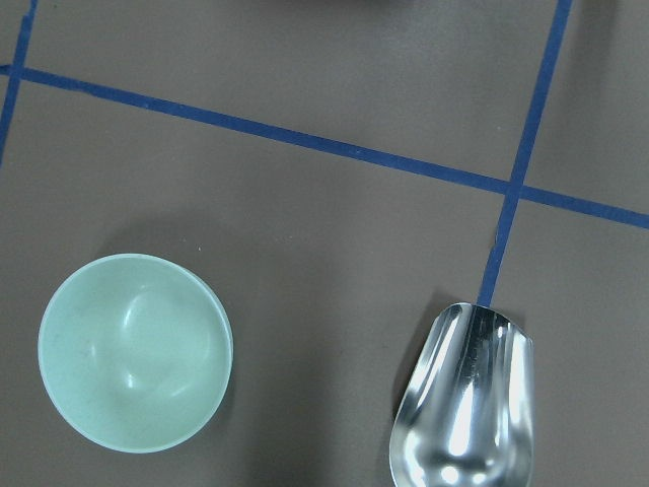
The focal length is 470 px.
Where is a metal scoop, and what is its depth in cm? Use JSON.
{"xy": [462, 431], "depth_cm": 32.7}
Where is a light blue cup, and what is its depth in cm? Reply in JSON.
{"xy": [136, 334], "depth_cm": 36.3}
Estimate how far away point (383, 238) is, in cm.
35.5
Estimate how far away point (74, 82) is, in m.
0.372
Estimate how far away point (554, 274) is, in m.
0.346
